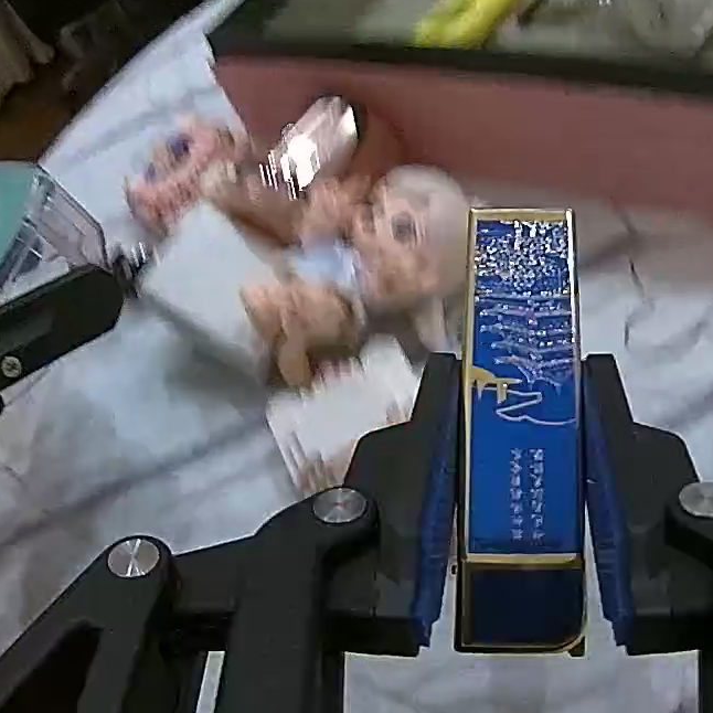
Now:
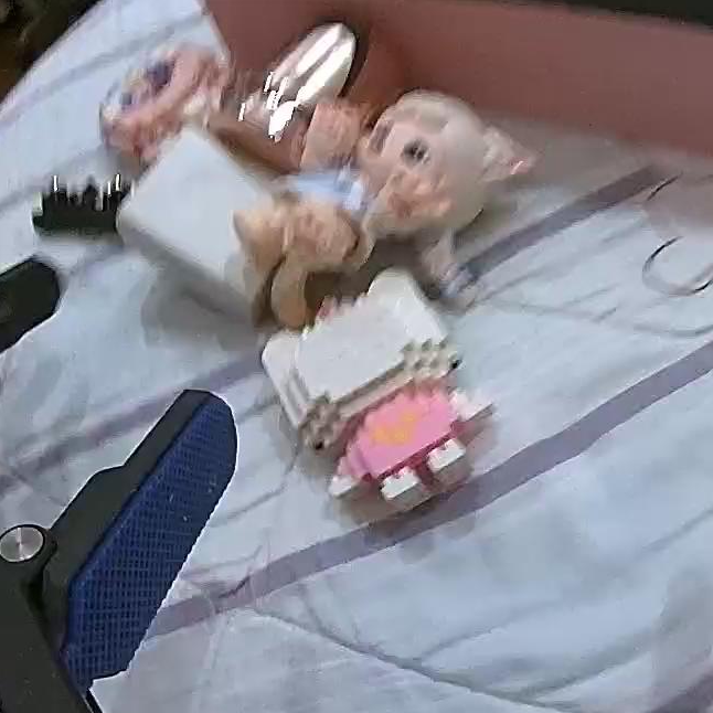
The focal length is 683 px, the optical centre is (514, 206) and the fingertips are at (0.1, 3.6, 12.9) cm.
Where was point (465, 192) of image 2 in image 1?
[449, 267]
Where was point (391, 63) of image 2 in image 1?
[390, 135]
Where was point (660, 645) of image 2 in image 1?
[621, 684]
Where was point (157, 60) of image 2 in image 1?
[176, 132]
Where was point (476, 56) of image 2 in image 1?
[468, 129]
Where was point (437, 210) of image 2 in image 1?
[423, 285]
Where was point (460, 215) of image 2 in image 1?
[446, 287]
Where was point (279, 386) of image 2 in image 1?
[280, 442]
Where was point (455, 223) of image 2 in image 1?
[443, 293]
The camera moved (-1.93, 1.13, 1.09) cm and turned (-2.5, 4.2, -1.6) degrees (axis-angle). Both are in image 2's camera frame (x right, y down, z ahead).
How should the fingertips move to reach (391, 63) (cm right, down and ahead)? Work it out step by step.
Same point in image 1: (390, 135)
Lens distortion: small
With the camera's turn undone = (390, 135) rotated by (2.5, -4.2, 1.6) degrees = (339, 99)
Shift in x = 339 - 391 = -52 px
Pixels from centre = 339 - 514 = -175 px
Depth = (focal length * move right - pixels from centre * move ahead) / shift = (683 * (-1.93) - (-175) * 1.09) / (-52) = (-1318.19 - (-190.75)) / (-52) = -1127.44 / (-52) = 21.7 cm
Right of the camera ≈ -4.0 cm
Down from the camera ≈ -4.7 cm
From the fingertips = (right, down, depth) - fingertips = (-4.0, -4.7, 21.7) - (0.1, 3.6, 12.9) = (-4.1, -8.3, 8.8) cm
If I closed now, would that point be between the fingertips? no
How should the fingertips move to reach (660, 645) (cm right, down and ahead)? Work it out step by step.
Same point in image 1: (621, 684)
Lens distortion: noticeable, but triangulation still works here
With the camera's turn undone = (621, 684) rotated by (2.5, -4.2, 1.6) degrees = (555, 639)
Shift in x = 555 - 660 = -105 px
Pixels from centre = 555 - 514 = 41 px
Depth = (focal length * move right - pixels from centre * move ahead) / shift = (683 * (-1.93) - 41 * 1.09) / (-105) = (-1318.19 - 44.69) / (-105) = -1362.88 / (-105) = 13.0 cm
Right of the camera ≈ 3.3 cm
Down from the camera ≈ 10.0 cm
From the fingertips = (right, down, depth) - fingertips = (3.3, 10.0, 13.0) - (0.1, 3.6, 12.9) = (3.2, 6.4, 0.1) cm
If I closed now, would that point be between the fingertips? no
